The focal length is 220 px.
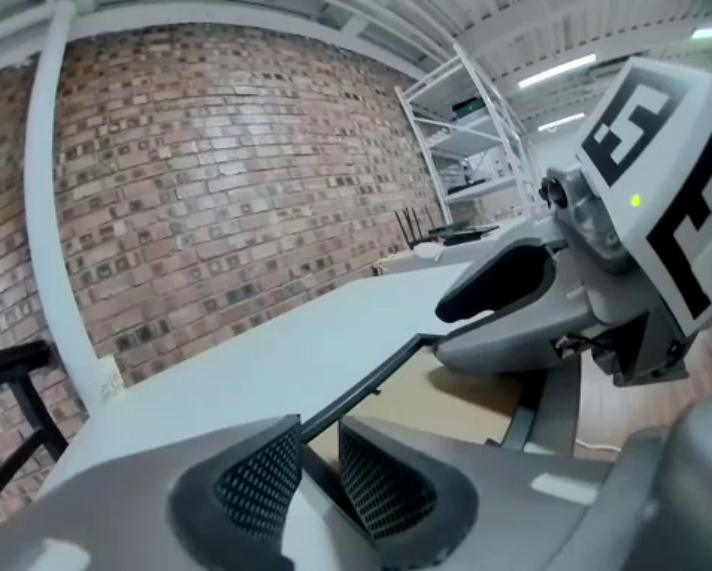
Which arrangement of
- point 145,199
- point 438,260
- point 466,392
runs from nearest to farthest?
1. point 466,392
2. point 145,199
3. point 438,260

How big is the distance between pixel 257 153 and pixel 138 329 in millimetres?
826

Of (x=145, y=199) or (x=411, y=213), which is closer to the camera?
(x=145, y=199)

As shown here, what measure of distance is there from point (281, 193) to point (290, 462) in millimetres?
991

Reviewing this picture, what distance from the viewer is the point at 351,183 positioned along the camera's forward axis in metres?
1.191

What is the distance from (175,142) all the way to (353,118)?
3.508ft

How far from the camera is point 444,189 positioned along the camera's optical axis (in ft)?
6.407

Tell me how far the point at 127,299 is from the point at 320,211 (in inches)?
33.40

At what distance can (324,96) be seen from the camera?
1157mm

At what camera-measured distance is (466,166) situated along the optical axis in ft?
7.869

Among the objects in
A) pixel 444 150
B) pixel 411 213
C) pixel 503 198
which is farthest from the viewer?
pixel 503 198

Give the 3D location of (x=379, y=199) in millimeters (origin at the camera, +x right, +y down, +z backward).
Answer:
(148, -515, -1335)

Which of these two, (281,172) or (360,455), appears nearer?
(360,455)

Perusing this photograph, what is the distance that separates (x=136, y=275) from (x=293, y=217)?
638 millimetres

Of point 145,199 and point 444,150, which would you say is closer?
point 145,199

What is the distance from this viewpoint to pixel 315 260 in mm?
983

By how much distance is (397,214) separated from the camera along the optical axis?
1.436 m

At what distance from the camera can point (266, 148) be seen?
2.876 ft

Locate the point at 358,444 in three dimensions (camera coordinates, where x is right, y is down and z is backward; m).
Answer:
(0.003, 0.068, -0.083)

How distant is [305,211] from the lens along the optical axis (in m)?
0.975

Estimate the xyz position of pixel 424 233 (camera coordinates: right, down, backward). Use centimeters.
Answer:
(49.6, -37.3, -161.9)

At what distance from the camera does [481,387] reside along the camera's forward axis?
0.126 m

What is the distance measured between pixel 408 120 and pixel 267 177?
1.598m
